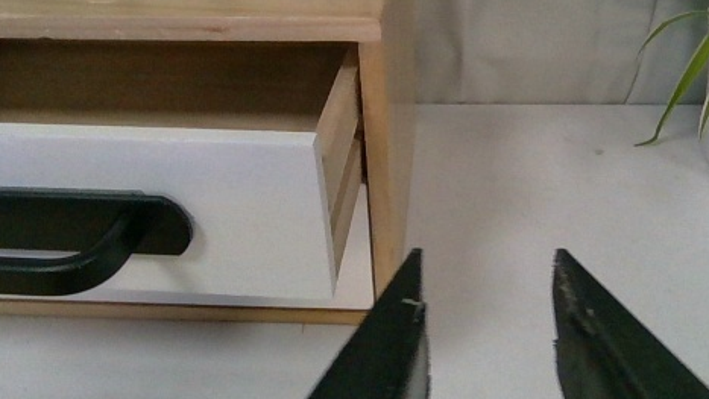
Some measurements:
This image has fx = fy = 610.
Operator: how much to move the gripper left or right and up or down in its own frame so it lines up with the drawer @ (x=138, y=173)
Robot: left 114 mm, then down 57 mm
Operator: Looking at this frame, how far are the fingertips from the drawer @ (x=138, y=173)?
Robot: 167 mm
